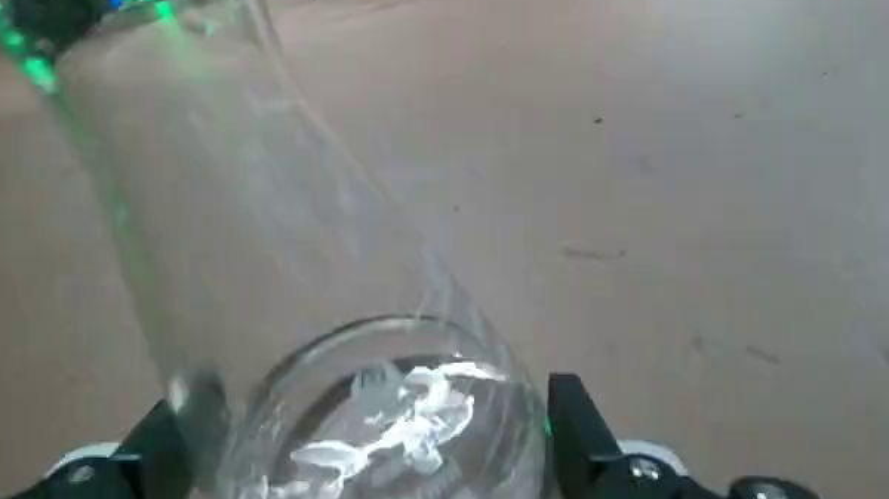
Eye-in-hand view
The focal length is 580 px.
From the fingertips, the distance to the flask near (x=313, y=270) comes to 8 cm.
